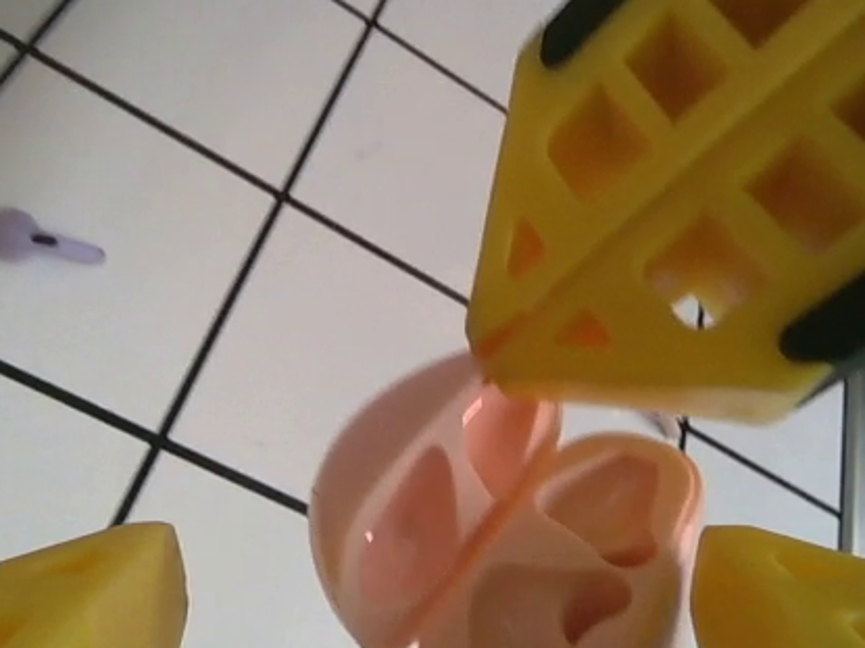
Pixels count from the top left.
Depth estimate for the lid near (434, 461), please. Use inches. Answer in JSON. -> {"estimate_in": 3.7}
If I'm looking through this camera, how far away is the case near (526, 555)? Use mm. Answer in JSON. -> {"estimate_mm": 95}
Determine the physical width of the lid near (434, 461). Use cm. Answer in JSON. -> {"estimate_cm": 2.2}
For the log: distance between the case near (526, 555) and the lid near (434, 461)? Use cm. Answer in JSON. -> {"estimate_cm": 1.5}
